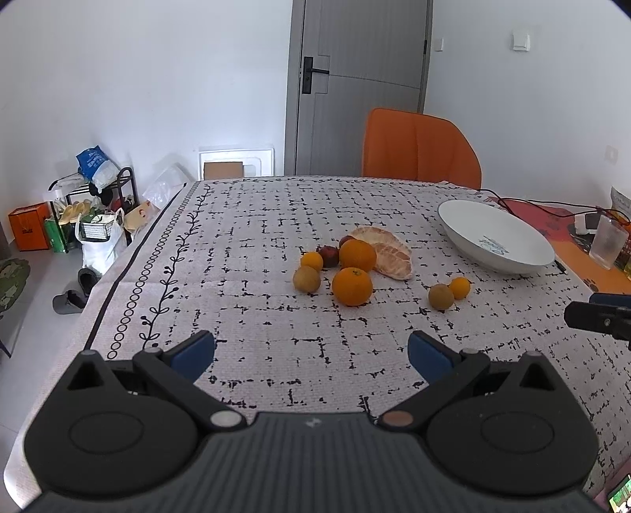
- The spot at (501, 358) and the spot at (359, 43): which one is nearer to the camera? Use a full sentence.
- For the spot at (501, 358) versus the spot at (359, 43), closer to the camera is the spot at (501, 358).
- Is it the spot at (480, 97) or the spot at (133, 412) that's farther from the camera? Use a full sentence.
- Between the spot at (480, 97) and the spot at (133, 412), the greater distance from the camera belongs to the spot at (480, 97).
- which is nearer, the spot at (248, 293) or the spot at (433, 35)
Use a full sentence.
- Of the two, the spot at (248, 293) and the spot at (433, 35), the one nearest the camera is the spot at (248, 293).
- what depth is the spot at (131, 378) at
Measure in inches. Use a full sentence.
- Looking through the camera, the spot at (131, 378) is about 3.1 inches away.
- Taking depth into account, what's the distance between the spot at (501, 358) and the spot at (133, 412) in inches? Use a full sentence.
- The Euclidean distance from the spot at (501, 358) to the spot at (133, 412) measures 11.3 inches.
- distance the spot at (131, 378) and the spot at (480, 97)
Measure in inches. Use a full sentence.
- A straight line from the spot at (131, 378) to the spot at (480, 97) would be 63.6 inches long.
